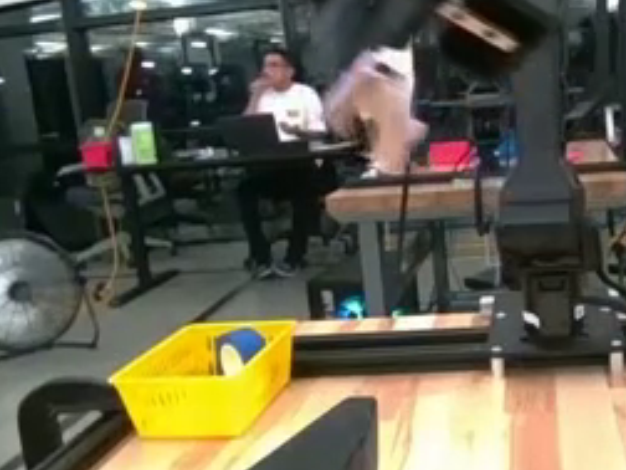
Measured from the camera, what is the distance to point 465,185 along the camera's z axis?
2032 millimetres

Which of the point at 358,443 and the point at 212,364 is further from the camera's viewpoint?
the point at 212,364

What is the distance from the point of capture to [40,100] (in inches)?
206.26

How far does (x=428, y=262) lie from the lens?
3.158 m

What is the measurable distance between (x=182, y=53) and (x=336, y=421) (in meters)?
5.040

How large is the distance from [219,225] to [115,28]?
4.275 feet

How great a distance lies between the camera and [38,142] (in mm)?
5285

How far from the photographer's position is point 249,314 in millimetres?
3941

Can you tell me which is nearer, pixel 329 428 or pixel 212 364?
pixel 329 428

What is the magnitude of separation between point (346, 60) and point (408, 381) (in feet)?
1.411

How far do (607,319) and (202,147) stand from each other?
3.858 m

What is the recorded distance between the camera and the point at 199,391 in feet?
2.137

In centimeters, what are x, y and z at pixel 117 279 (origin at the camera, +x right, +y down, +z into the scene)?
(-112.9, 27.3, 497.6)

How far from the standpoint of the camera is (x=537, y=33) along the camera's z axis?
1.312 ft

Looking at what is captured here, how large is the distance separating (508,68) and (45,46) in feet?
16.898

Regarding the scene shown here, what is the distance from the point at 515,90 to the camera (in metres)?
0.696

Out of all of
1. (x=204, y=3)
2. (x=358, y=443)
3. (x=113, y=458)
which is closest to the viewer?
(x=358, y=443)

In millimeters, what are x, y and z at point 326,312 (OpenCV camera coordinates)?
(54, 262, 2737)

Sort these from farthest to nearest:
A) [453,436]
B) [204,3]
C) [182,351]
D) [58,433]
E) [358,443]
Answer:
[204,3], [182,351], [58,433], [453,436], [358,443]

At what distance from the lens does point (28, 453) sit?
2.310 feet

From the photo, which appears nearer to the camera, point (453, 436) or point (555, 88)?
point (453, 436)

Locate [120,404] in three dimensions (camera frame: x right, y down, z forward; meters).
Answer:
(-0.158, 0.142, 0.696)

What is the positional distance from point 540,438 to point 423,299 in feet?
7.943
